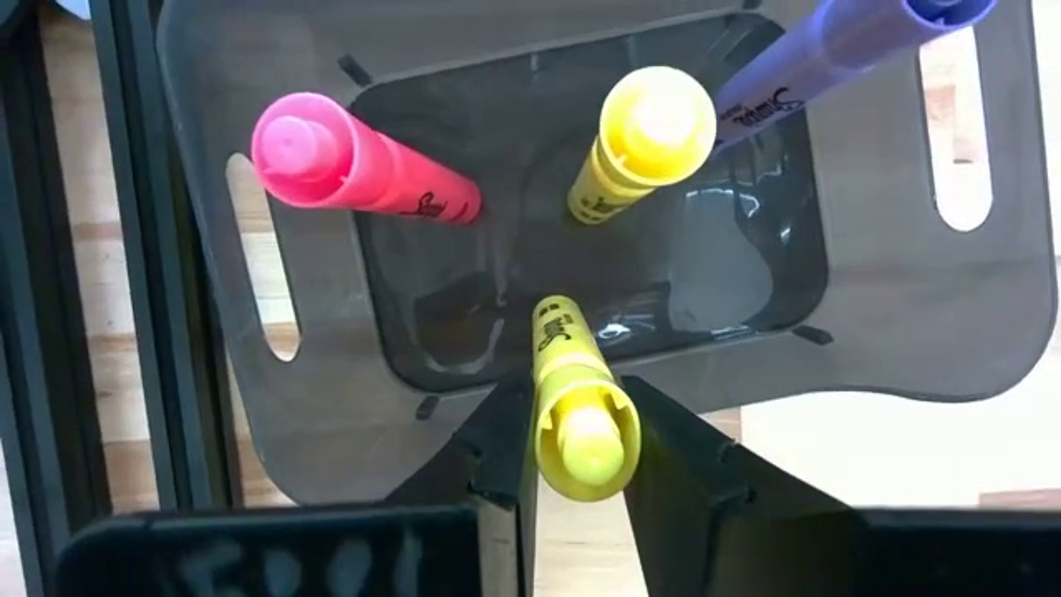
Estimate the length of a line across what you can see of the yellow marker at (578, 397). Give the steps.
Real size ≈ 1.5 cm
Edge pixels: (535, 398), (626, 397)
Size in pixels = √((626 - 535)² + (398 - 397)²) = 91 px
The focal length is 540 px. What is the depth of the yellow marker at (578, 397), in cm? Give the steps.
Distance from the camera = focal length × real size / size in pixels = 540 × 1.5 / 91 = 8.9 cm
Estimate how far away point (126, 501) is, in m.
0.216
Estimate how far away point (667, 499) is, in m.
0.074
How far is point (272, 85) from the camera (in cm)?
20.0
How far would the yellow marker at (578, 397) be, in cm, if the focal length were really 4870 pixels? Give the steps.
Distance from the camera = focal length × real size / size in pixels = 4870 × 1.5 / 91 = 80.3 cm
